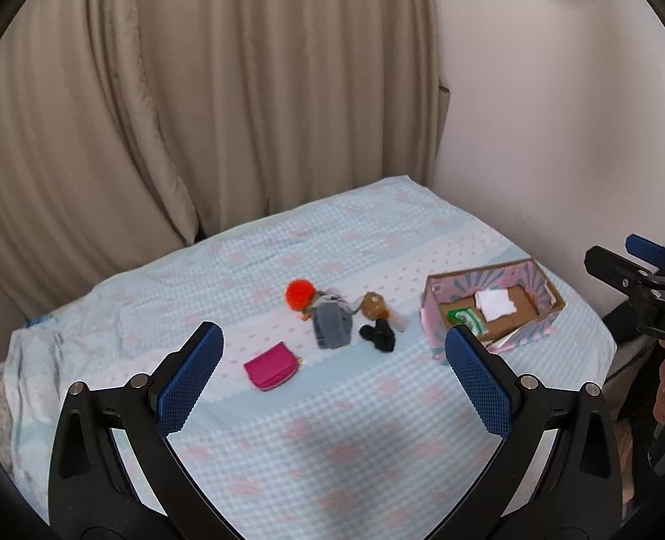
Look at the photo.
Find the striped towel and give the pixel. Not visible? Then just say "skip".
skip

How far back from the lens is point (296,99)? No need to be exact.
Judging by eye, point (296,99) is 74 cm from the camera.

